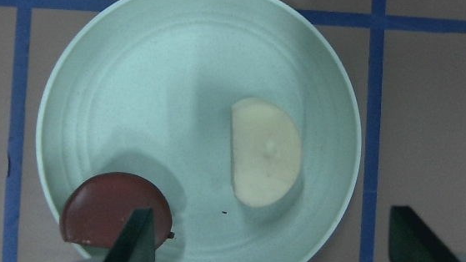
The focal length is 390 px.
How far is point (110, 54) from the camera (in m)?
0.249
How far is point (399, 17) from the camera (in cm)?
26.7
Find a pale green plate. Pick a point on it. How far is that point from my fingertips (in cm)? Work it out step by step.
Where the fingertips would meet: pixel (268, 216), depth ≈ 16.0 cm
Pale green plate: pixel (142, 88), depth ≈ 25.6 cm
Forward = object depth − fingertip depth = 25.6 − 16.0 = 9.6 cm
Right of the fingertips ≈ -7.6 cm
Down from the fingertips ≈ -5.0 cm
Straight-line distance = √(forward² + right² + down²) = √(9.6² + (-7.6)² + (-5.0)²) = 13.2 cm
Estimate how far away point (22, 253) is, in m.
0.256
